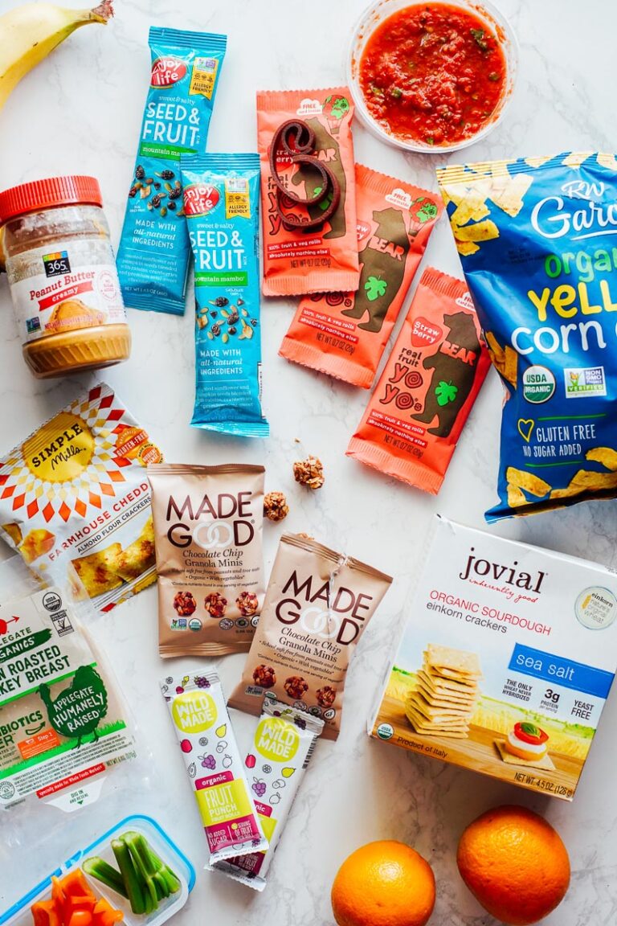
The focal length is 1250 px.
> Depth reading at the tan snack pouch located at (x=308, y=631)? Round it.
79 centimeters
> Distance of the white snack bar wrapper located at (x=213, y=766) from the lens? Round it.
80 centimeters
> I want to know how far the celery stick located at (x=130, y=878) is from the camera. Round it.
78 centimeters
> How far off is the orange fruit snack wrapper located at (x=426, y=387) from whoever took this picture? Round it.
81 centimeters
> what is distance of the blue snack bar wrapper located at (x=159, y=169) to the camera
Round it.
81 centimeters
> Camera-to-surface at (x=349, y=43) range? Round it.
81 centimeters
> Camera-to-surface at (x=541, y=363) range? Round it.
72 centimeters
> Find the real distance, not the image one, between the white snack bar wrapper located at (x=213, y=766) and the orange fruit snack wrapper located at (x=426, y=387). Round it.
28 centimeters
